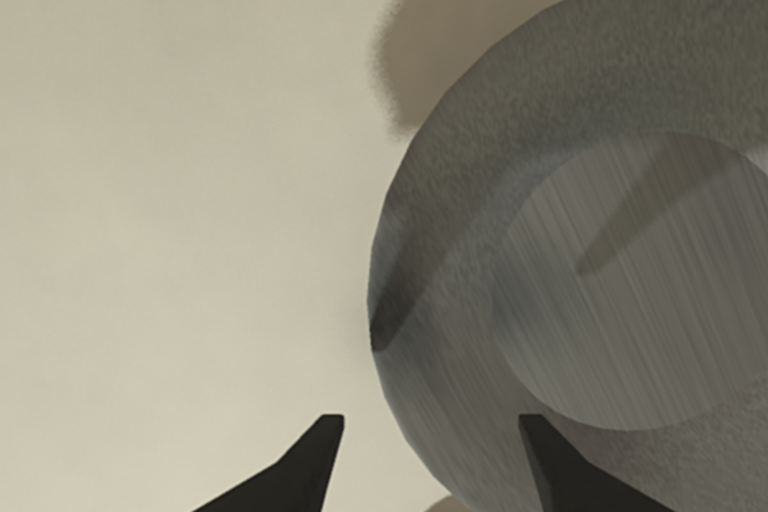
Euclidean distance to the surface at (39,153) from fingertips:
5.2in
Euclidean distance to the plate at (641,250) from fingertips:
3.1in
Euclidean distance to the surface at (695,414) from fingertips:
3.6in
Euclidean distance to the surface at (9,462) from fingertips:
5.8in
